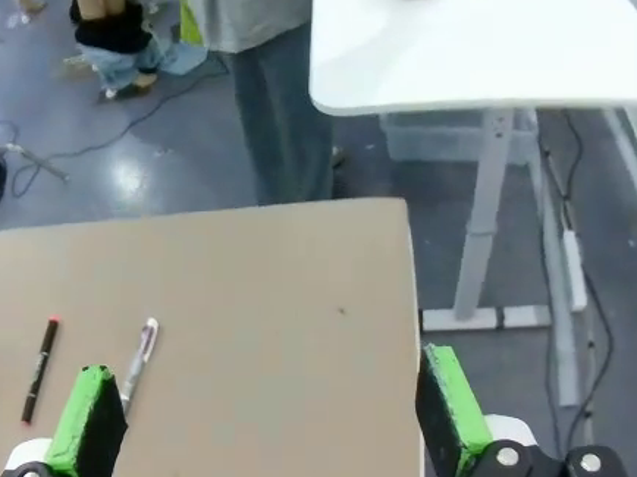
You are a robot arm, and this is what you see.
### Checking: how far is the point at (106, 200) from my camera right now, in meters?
1.959

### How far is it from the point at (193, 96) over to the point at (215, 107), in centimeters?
15.9

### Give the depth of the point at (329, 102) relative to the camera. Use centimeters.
70.9

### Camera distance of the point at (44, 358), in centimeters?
53.3

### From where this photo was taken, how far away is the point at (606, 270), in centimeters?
144.3

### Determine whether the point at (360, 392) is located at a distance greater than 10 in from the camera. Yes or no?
Yes.

